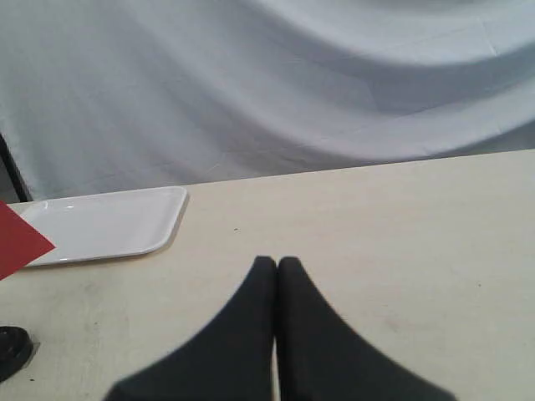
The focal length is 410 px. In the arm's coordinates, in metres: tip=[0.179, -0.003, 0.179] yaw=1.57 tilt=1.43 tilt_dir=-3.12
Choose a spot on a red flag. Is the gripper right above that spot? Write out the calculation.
Red flag: pixel (17, 241)
Spot straight below the gripper: below the picture
Gap right in the picture ≈ -0.231 m
Gap up in the picture ≈ 0.206 m
Picture right, in the arm's axes = (cos(yaw), sin(yaw)) = (cos(1.57), sin(1.57)) = (0.001, 1.000)
Picture up, in the arm's axes = (-sin(yaw), cos(yaw)) = (-1.000, 0.001)
Move = gap right × picture right + gap up × picture up = -0.231 × (0.001, 1.000) + 0.206 × (-1.000, 0.001) = (-0.206, -0.231) m
New position = tip + move = (0.179, -0.003) + (-0.206, -0.231) = (-0.027, -0.234) m
Distance to move = √((-0.206)² + (-0.231)²) = 0.310 m
Lined up (within 0.02 m)? 0.310 ≥ 0.02, so no
